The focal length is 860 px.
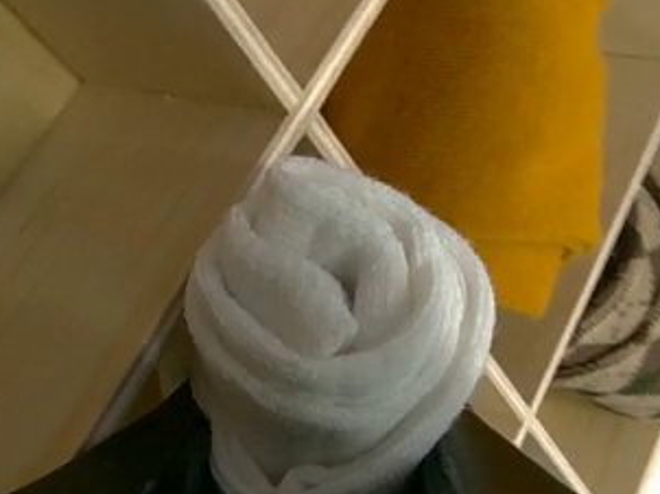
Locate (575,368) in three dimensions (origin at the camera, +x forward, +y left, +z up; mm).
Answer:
(227, -66, -33)

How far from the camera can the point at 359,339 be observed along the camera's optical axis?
0.097 meters

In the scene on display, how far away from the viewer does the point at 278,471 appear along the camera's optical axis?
0.099 metres

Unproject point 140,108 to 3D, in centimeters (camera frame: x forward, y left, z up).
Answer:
(12.8, 2.8, 2.0)

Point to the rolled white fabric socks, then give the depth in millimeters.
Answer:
(337, 311), 96 millimeters

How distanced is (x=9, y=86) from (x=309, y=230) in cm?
5.9

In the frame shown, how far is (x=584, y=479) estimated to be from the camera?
27.2 centimetres

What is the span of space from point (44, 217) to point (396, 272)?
0.055m

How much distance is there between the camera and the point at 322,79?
0.115 meters

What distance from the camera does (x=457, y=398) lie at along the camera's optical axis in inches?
3.97

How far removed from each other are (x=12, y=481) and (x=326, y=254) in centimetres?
4.5

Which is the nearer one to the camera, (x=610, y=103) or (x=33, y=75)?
(x=33, y=75)

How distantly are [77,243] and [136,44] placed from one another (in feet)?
0.092

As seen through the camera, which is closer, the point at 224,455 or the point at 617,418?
the point at 224,455

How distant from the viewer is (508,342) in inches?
7.89

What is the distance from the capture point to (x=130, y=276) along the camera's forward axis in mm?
110

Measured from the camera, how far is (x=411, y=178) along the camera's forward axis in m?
0.157

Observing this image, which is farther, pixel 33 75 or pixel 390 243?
pixel 33 75
